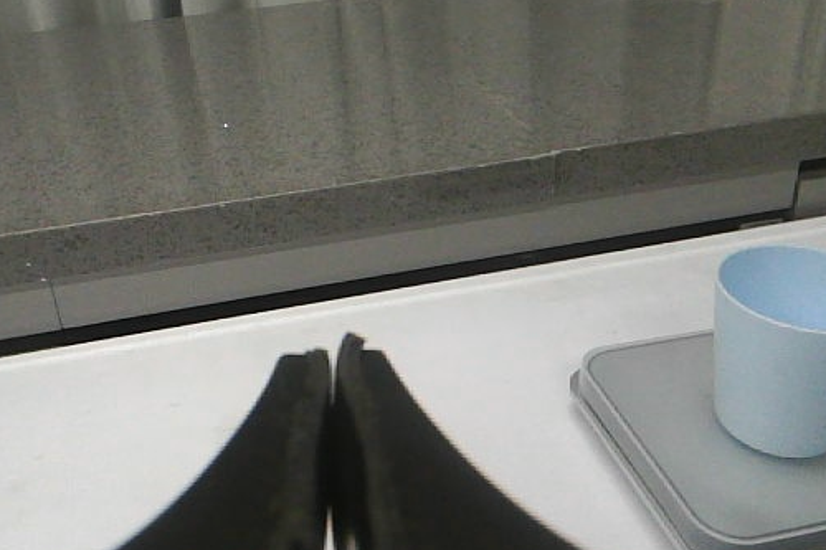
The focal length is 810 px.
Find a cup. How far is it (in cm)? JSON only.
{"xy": [785, 299], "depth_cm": 40.4}
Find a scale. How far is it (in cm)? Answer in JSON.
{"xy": [764, 526], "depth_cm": 35.8}
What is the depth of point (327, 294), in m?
0.62
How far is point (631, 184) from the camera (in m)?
0.62
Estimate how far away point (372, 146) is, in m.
0.63
